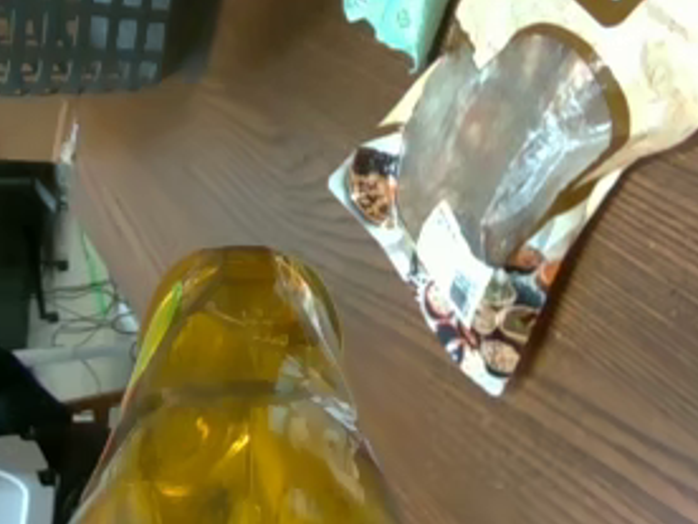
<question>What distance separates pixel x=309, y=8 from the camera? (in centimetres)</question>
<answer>53.3 cm or so.</answer>
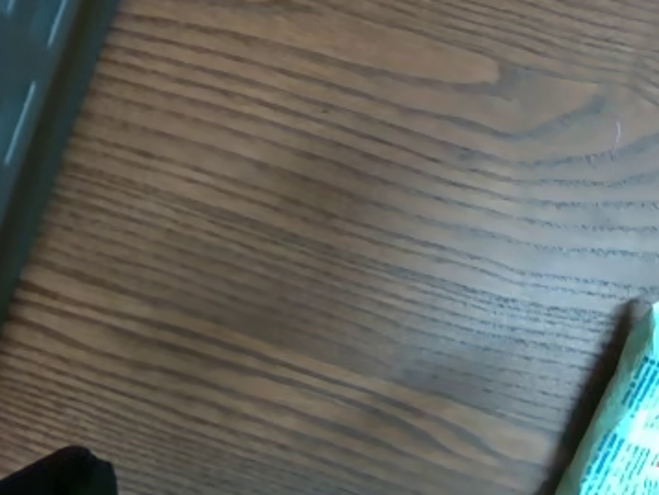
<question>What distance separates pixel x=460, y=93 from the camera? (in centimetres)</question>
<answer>21.7 cm or so.</answer>
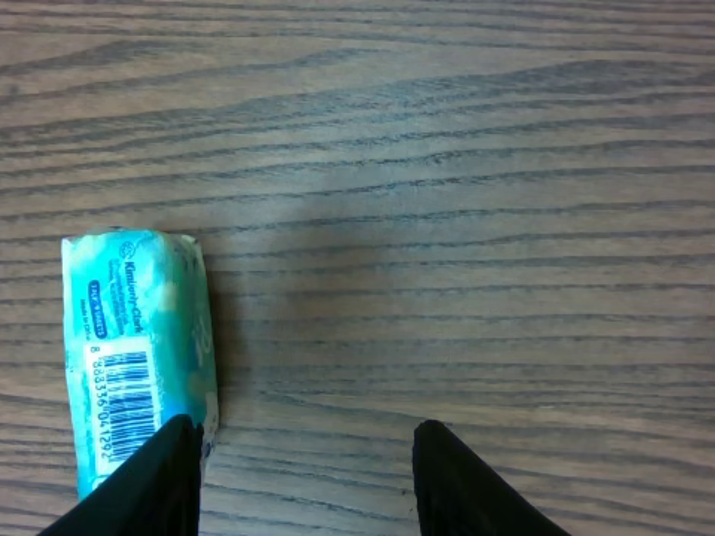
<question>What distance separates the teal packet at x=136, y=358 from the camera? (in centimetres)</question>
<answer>11.4 cm or so.</answer>
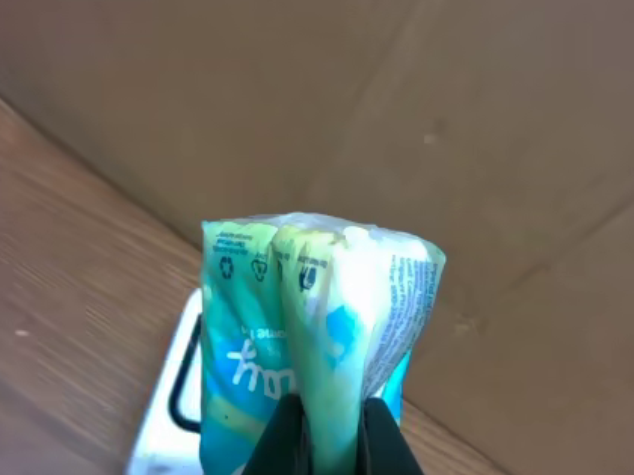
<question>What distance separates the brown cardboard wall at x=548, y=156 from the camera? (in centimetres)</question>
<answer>23.7 cm or so.</answer>
